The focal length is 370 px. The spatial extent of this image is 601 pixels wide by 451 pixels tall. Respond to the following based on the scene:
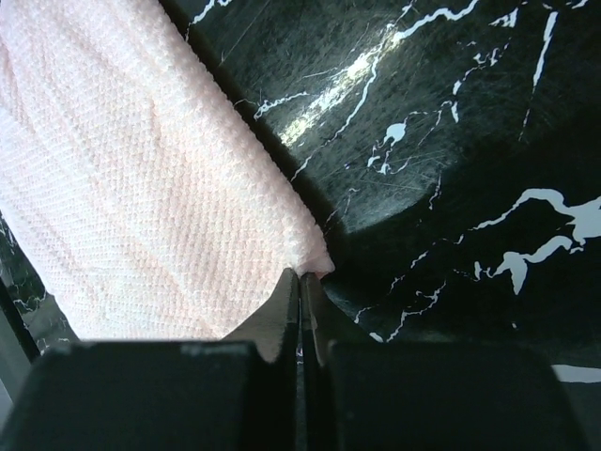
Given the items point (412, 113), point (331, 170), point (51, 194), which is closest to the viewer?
point (412, 113)

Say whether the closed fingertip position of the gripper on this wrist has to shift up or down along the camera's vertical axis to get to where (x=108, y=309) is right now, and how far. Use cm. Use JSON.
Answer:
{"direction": "down", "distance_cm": 3.5}

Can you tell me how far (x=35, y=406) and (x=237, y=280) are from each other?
14.4 cm

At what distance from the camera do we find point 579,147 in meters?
0.097

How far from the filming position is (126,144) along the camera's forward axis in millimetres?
190

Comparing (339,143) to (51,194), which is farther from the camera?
(51,194)

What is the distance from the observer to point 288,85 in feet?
0.456

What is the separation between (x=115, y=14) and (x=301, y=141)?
4.37 inches

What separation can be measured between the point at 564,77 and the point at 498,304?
6.8 centimetres

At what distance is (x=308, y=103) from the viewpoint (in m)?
0.137

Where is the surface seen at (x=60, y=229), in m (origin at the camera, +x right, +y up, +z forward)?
(-0.173, 0.000, 0.258)

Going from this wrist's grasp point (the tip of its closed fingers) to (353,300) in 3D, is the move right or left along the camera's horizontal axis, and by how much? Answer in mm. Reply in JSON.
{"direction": "right", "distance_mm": 22}

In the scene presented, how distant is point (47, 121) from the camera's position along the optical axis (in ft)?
0.743

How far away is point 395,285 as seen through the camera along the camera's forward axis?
0.447ft

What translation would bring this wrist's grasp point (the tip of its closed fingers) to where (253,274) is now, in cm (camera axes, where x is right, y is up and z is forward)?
(-2.2, -0.1, 1.9)

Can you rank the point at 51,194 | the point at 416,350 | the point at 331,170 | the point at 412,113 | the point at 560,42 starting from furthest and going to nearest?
the point at 51,194 → the point at 331,170 → the point at 412,113 → the point at 560,42 → the point at 416,350

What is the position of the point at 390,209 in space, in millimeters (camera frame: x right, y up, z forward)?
(30, 7, 130)

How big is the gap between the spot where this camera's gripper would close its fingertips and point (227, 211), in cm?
4.6

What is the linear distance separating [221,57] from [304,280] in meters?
0.099

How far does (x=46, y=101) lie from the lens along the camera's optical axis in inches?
8.70

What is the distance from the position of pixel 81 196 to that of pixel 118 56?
0.316 feet

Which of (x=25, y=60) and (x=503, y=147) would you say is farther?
(x=25, y=60)

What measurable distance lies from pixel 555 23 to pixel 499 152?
1.34 inches

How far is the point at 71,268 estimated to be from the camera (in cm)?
26.1

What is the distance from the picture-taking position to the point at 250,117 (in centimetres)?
15.3

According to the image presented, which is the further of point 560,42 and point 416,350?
point 560,42

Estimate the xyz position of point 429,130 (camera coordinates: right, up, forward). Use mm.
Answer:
(40, 31, 116)
